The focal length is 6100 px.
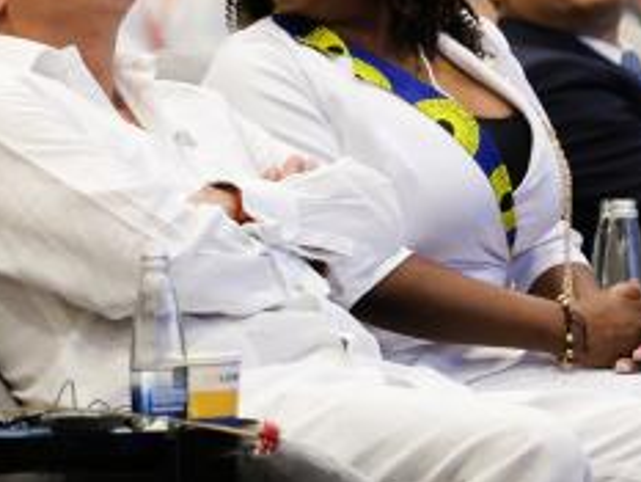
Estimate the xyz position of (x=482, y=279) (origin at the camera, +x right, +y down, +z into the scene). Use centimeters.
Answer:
(23, 5, 859)

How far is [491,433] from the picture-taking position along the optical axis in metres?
7.41

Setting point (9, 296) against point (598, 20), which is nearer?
point (9, 296)

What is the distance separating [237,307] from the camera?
7.80m

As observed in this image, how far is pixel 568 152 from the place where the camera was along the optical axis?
9635 mm

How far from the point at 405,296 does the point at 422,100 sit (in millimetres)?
479

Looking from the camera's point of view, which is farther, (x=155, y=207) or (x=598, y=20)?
(x=598, y=20)

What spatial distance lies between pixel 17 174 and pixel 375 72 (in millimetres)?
1032

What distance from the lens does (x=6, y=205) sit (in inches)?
303

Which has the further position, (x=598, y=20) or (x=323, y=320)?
(x=598, y=20)

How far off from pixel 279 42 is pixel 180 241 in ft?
3.05

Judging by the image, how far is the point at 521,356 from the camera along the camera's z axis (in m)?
8.50

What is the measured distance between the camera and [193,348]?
7728mm

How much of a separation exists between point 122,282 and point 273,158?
754 millimetres

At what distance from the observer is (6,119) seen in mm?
7733

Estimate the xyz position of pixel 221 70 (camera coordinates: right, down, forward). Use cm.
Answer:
(-14, -24, 852)

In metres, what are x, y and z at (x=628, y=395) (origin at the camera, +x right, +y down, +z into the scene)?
(0.41, 0.20, 8.04)

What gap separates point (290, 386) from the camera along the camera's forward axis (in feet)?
25.3

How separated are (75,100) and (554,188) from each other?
1.18m

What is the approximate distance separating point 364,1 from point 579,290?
0.51m

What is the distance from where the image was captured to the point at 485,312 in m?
8.26
